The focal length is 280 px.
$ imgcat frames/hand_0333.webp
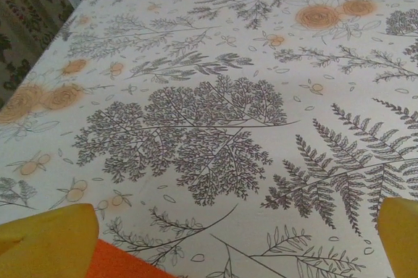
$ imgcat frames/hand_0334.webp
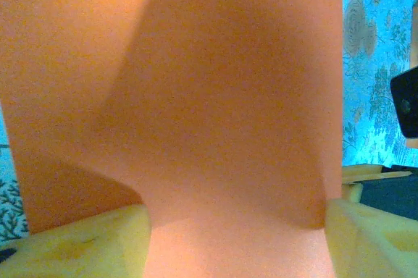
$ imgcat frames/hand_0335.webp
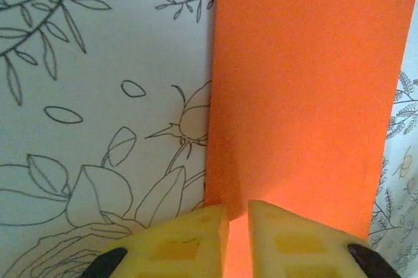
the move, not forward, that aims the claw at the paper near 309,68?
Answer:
Right: 2.4 centimetres, up: 4.4 centimetres
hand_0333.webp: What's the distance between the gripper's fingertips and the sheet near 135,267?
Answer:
9.1 centimetres
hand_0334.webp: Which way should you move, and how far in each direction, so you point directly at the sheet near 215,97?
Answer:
Left: 0.7 centimetres, up: 3.8 centimetres
